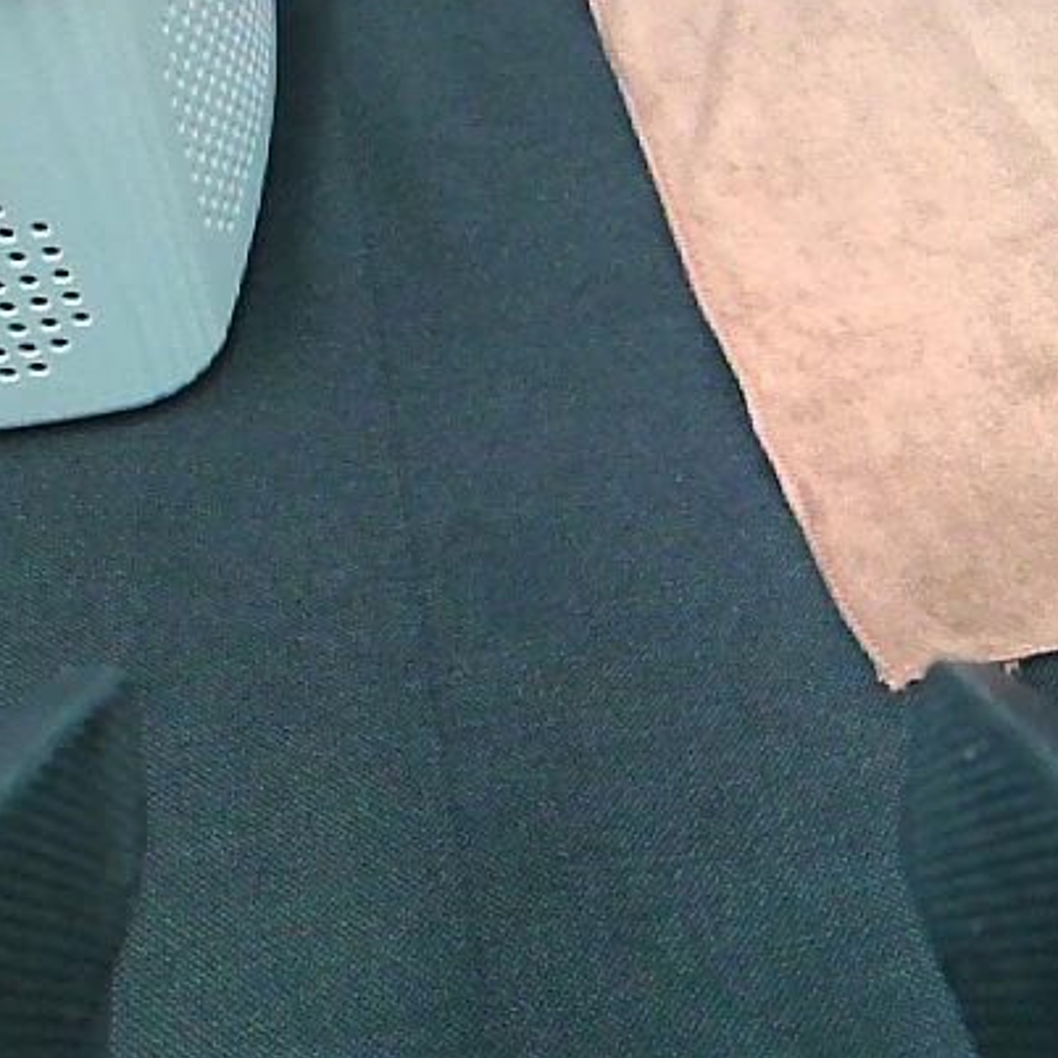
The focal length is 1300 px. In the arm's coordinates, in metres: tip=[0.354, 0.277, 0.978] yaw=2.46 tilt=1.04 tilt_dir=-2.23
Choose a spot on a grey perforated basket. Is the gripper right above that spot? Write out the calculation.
Grey perforated basket: pixel (38, 93)
Where the gripper would land: below the image
Gap right in the image ≈ -0.137 m
Gap up in the image ≈ 0.250 m
Image right, in the arm's axes = (cos(yaw), sin(yaw)) = (cos(2.46), sin(2.46)) = (-0.777, 0.630)
Image up, in the arm's axes = (-sin(yaw), cos(yaw)) = (-0.630, -0.777)
Move = gap right × image right + gap up × image up = -0.137 × (-0.777, 0.630) + 0.250 × (-0.630, -0.777) = (-0.051, -0.281) m
Goal = tip + move = (0.354, 0.277) + (-0.051, -0.281) = (0.303, -0.004) m
Distance to move = √((-0.051)² + (-0.281)²) = 0.286 m
Lined up (within 0.02 m)? 0.286 ≥ 0.02, so no
